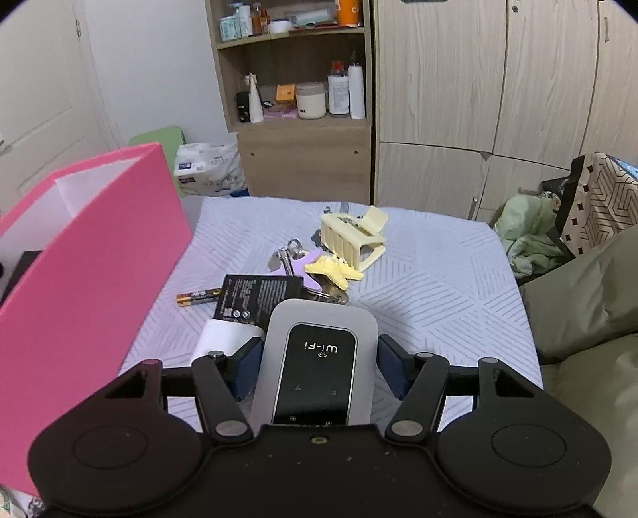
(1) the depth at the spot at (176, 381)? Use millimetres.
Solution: 83 millimetres
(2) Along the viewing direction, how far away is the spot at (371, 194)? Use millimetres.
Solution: 1054 millimetres
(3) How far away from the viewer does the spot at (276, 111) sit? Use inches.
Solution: 37.7 inches
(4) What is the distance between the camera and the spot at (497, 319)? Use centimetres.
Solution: 20.3 centimetres
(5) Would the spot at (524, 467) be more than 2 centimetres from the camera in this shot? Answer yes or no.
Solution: yes
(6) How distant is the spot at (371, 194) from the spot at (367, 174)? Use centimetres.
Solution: 9.2 centimetres
